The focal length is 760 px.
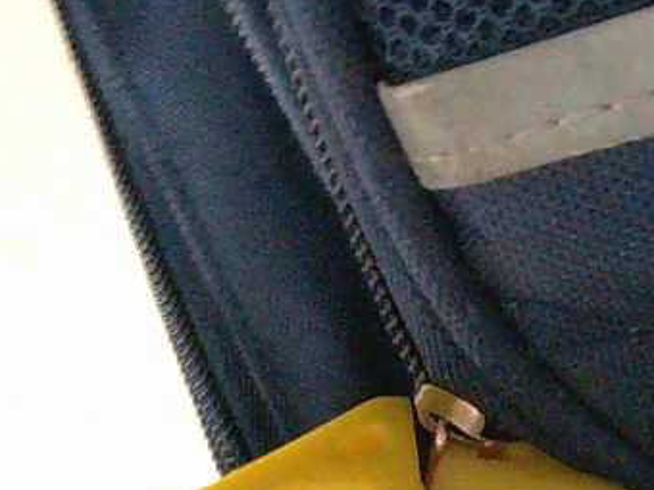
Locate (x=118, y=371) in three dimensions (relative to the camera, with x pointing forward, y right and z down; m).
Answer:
(0.171, -0.044, 0.027)

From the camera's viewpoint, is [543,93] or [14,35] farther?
[14,35]

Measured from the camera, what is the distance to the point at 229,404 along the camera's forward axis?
4.42 inches

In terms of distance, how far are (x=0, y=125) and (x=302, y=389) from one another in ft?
0.339

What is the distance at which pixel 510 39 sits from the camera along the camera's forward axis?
62 mm

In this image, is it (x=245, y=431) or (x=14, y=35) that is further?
(x=14, y=35)

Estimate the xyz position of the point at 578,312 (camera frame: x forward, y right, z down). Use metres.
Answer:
(0.070, 0.024, 0.006)

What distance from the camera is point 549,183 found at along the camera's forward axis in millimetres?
66

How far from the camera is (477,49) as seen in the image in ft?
0.209

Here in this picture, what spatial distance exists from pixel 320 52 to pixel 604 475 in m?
0.048

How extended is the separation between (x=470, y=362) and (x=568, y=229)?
1.7 cm

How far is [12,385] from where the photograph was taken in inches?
7.23

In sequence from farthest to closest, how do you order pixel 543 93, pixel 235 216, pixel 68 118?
1. pixel 68 118
2. pixel 235 216
3. pixel 543 93

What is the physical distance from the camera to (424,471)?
7.7 cm

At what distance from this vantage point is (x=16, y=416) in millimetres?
185

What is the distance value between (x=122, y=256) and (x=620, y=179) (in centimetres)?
12.3

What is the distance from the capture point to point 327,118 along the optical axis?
0.072 metres

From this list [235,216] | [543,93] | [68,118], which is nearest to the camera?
[543,93]

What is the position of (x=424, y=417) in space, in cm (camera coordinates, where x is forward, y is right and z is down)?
(8.0, 1.0, 1.8)

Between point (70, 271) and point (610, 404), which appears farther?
point (70, 271)

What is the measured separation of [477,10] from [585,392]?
3.8 centimetres

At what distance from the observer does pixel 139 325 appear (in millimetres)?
167
